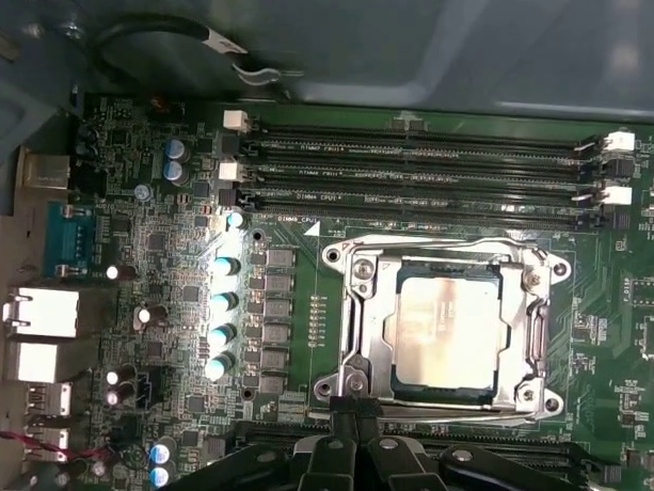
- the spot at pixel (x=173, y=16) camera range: 4.9 in
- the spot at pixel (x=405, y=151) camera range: 7.0 in
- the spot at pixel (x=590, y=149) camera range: 6.6 in
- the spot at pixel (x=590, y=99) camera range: 6.4 in
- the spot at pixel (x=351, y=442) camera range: 4.4 in
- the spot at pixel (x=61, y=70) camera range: 5.3 in
